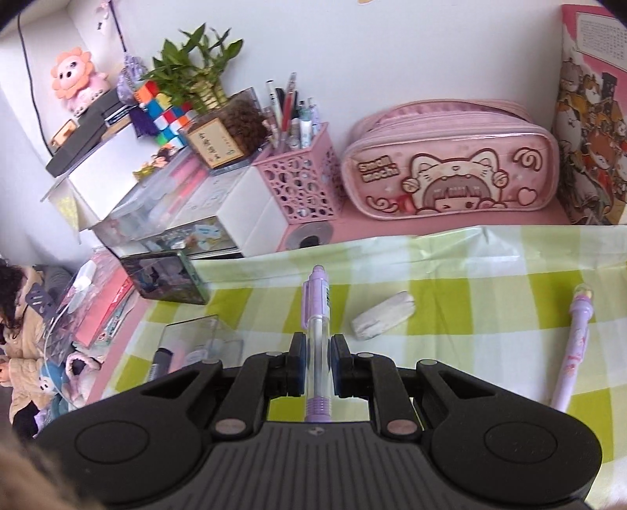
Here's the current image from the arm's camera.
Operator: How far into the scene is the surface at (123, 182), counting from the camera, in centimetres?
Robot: Roughly 27 centimetres from the viewpoint.
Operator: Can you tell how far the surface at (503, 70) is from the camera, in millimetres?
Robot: Its depth is about 201 millimetres.
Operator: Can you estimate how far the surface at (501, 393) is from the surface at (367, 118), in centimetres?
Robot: Straight line: 30 centimetres.
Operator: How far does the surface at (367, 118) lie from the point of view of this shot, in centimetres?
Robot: That's 29 centimetres.
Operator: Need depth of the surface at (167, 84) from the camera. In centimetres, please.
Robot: Roughly 23 centimetres.
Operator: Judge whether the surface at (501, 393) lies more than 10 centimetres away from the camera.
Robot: no
